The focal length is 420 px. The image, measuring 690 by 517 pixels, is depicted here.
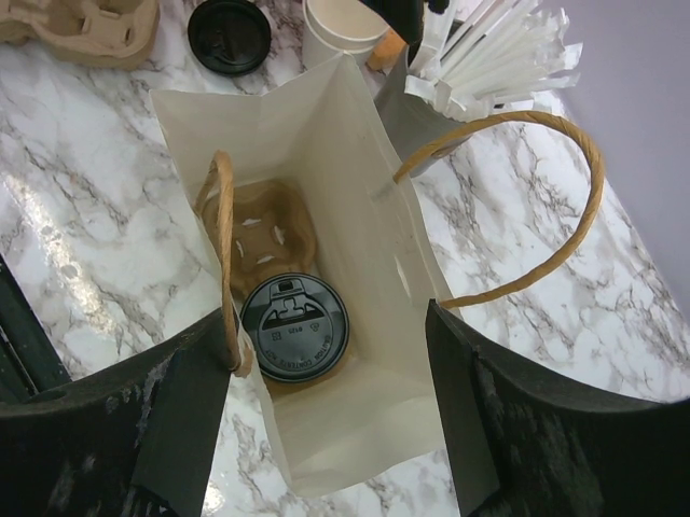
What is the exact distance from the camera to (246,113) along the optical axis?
257 mm

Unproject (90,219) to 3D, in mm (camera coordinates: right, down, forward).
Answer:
(-269, -43, 438)

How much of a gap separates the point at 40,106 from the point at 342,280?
0.37m

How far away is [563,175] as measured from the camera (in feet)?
1.94

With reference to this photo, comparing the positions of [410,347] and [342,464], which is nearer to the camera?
[342,464]

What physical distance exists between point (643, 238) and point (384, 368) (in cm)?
48.1

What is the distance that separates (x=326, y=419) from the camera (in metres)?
0.29

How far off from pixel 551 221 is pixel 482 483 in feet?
1.82

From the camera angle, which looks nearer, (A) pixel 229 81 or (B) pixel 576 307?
(A) pixel 229 81

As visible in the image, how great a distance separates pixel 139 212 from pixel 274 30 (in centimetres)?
27.3

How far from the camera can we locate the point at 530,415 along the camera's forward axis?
0.213 ft

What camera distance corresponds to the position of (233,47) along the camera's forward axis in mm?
484

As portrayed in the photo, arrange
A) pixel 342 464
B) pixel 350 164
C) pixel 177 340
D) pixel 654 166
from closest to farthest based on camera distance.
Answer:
pixel 177 340
pixel 342 464
pixel 350 164
pixel 654 166

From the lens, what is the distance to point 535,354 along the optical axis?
54.2cm

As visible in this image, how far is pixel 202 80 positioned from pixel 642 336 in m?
0.67

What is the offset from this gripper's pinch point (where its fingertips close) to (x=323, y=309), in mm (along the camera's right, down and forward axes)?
(-13, 20, 193)

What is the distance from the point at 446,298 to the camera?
23.9cm

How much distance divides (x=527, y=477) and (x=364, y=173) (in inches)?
9.02

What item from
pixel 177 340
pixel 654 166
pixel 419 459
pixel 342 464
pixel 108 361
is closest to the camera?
pixel 177 340

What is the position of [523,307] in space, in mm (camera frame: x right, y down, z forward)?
(228, 61, 547)

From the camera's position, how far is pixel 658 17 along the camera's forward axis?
0.47 metres

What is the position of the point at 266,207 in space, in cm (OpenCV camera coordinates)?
(-8.9, -5.9, 46.5)

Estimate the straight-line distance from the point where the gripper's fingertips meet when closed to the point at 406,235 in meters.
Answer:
0.12

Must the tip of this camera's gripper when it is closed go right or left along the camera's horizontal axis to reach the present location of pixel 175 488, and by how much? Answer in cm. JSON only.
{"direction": "left", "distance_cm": 3.3}

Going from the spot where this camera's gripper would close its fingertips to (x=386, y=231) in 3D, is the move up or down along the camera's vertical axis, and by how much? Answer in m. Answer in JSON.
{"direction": "up", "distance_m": 0.039}

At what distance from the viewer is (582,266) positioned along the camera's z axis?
1.896 ft
